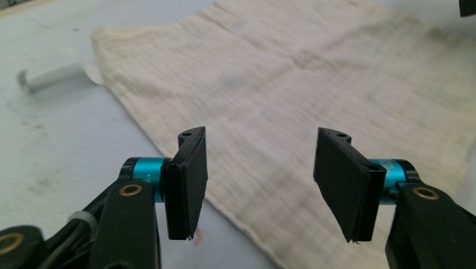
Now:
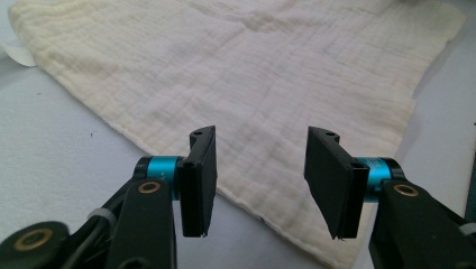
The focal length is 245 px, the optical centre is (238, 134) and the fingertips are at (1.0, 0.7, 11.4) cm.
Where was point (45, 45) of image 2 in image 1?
[113, 68]
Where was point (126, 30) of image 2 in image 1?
[182, 59]
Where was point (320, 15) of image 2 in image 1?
[367, 58]
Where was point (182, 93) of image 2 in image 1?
[225, 126]
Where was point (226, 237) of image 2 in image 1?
out of view
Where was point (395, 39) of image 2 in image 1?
[448, 89]
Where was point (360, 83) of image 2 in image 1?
[405, 138]
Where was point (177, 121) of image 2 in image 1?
[218, 154]
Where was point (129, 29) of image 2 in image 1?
[185, 58]
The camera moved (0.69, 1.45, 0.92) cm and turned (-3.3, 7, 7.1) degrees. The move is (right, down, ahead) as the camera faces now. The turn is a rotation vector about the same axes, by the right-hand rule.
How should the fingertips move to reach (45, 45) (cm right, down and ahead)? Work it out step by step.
Same point in image 1: (113, 68)
Lens distortion: small
Without the rotation = (113, 68) rotated by (3.3, -7, -7.1) degrees = (61, 66)
Disparity in y = 66 − 45 = 21 px
Pixels from centre = 66 − 134 = -68 px
Depth = (focal length × move down − pixels from centre × move ahead) / disparity = (245 × 1.45 − (-68) × 0.92) / 21 = (355.25 − (-62.56)) / 21 = 417.81 / 21 = 19.9 cm
Right of the camera ≈ -15.8 cm
Down from the camera ≈ -7.4 cm
From the fingertips = (right, down, depth) − fingertips = (-15.8, -7.4, 19.9) − (1.0, 0.7, 11.4) = (-16.8, -8.1, 8.5) cm
If I closed now, would that point be between the fingertips? no
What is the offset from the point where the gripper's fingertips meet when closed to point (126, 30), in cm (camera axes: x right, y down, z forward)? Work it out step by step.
Same point in image 1: (182, 59)
Lens distortion: small
Without the rotation = (182, 59) rotated by (3.3, -7, -7.1) degrees = (138, 50)
Disparity in y = 50 − 30 = 20 px
Pixels from centre = 50 − 134 = -84 px
Depth = (focal length × move down − pixels from centre × move ahead) / disparity = (245 × 1.45 − (-84) × 0.92) / 20 = (355.25 − (-77.28)) / 20 = 432.53 / 20 = 21.6 cm
Right of the camera ≈ -10.0 cm
Down from the camera ≈ -9.3 cm
From the fingertips = (right, down, depth) − fingertips = (-10.0, -9.3, 21.6) − (1.0, 0.7, 11.4) = (-11.0, -10.0, 10.2) cm
If I closed now, would that point be between the fingertips? no
